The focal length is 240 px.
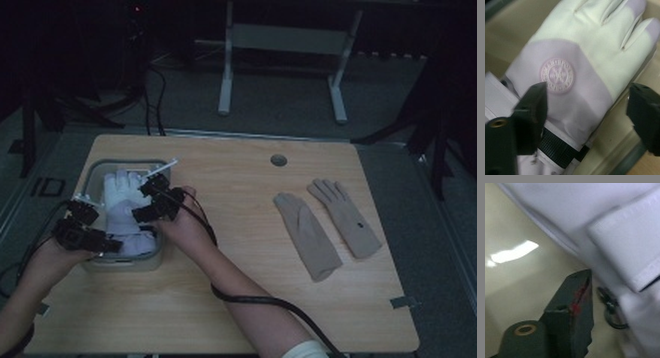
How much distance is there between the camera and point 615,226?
2.77 inches

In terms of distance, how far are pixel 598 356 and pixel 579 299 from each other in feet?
0.286

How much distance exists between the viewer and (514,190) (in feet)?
0.291

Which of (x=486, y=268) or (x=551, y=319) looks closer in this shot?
(x=551, y=319)

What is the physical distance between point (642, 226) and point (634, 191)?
15 millimetres

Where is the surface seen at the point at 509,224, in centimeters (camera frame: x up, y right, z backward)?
(3.0, -4.0, -17.0)

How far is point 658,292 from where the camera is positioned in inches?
3.17

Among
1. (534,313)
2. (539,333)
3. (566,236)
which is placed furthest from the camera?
(534,313)

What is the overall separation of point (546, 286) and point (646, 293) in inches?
3.61

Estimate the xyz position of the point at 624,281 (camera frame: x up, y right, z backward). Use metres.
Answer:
(-0.003, 0.016, -0.068)

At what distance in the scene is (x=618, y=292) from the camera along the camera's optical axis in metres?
0.083

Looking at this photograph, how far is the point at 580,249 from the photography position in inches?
3.40

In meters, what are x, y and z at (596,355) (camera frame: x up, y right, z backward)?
(-0.056, 0.016, -0.153)

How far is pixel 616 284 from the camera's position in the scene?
0.084m

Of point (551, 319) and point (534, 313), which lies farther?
point (534, 313)

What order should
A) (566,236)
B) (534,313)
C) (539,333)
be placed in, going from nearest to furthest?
(539,333)
(566,236)
(534,313)

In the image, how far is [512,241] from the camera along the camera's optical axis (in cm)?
16.8

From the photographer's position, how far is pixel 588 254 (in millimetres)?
85

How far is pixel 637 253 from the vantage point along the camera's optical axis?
69 mm

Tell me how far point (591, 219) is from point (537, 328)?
4.0 cm

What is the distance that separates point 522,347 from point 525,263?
0.106m

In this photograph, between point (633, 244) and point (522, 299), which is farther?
point (522, 299)

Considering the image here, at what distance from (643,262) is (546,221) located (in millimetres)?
40
